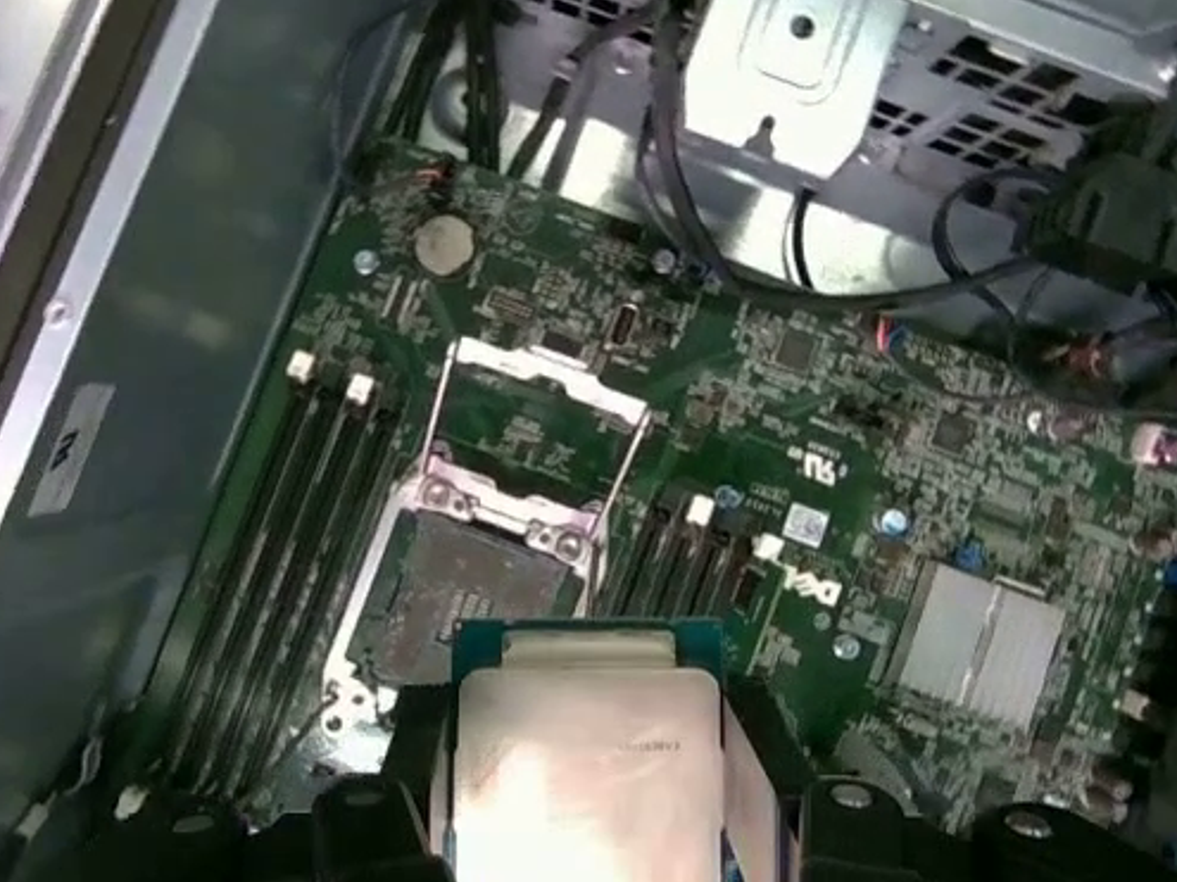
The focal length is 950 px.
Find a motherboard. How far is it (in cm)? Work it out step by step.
Location: (524, 414)
Endpoints: (237, 445), (1109, 763)
Size in pixels = sqrt((1109 - 237)**2 + (763 - 445)**2) = 928 px
Actual size ~ 30.4 cm
Depth = focal length * actual size / size in pixels = 950 * 30.4 / 928 = 31.1 cm
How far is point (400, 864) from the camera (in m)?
0.094
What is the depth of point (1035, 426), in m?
0.314
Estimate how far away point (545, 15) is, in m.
0.337
